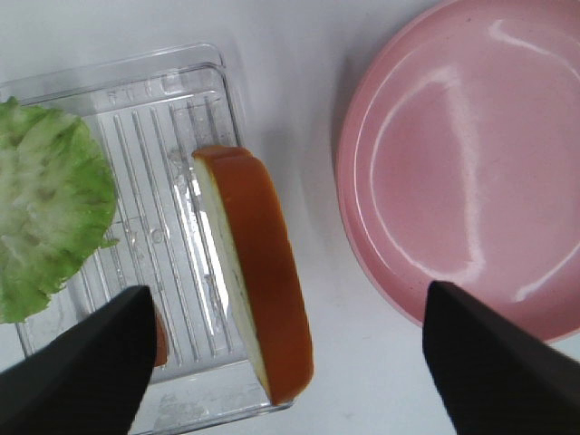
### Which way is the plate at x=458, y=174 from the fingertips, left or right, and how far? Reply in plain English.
From here, 10.9 cm to the right.

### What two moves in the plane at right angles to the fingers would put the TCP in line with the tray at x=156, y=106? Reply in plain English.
Roughly 7.7 cm to the left and 2.8 cm up.

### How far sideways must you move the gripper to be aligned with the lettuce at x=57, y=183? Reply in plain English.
That's 12.7 cm to the left.

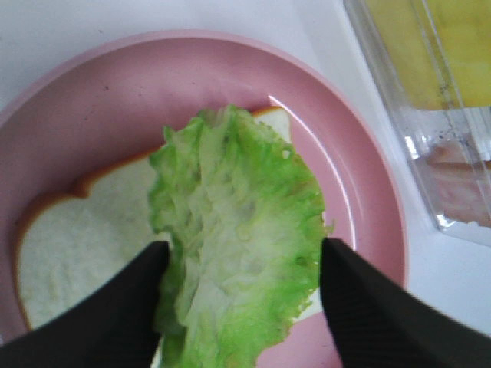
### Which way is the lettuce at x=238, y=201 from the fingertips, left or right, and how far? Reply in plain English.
From here, 0.2 cm to the left.

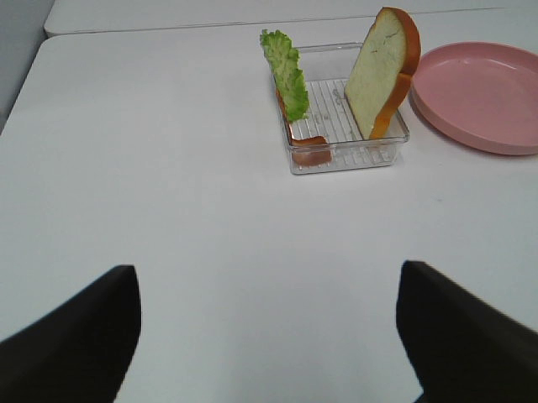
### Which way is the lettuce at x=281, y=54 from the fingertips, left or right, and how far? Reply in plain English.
From here, 2.3 cm to the right.

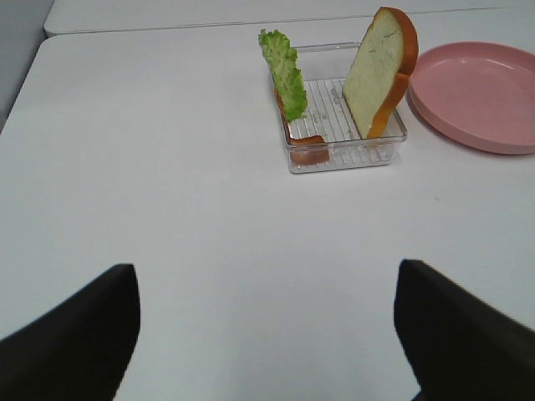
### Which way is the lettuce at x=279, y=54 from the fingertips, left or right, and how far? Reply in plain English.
From here, 2.3 cm to the right.

